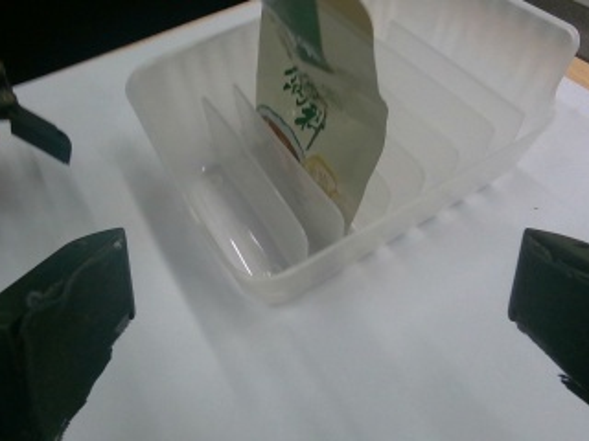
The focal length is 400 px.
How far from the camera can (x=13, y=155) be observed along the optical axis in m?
0.324

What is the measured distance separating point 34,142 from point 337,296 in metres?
0.217

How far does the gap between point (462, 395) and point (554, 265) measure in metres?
0.157

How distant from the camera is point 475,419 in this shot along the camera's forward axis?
199mm

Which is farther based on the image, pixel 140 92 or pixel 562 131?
pixel 562 131

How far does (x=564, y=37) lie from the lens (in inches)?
9.10

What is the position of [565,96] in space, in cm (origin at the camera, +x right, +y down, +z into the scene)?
(21.9, -10.0, 32.5)

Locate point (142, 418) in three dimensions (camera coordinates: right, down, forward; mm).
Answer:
(-80, 105, 208)

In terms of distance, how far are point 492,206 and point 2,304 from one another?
0.901 ft

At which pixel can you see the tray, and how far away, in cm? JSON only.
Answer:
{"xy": [485, 173], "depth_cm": 24.9}

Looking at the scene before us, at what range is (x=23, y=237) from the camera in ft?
0.911

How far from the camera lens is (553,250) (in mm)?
79

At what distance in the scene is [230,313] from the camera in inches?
9.35

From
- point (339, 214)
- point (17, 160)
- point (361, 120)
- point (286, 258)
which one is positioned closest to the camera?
point (361, 120)

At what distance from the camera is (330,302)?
23.7 cm

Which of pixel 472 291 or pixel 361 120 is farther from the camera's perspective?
pixel 472 291

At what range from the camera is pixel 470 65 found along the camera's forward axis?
28.5cm

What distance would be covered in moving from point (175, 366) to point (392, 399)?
11.9 centimetres
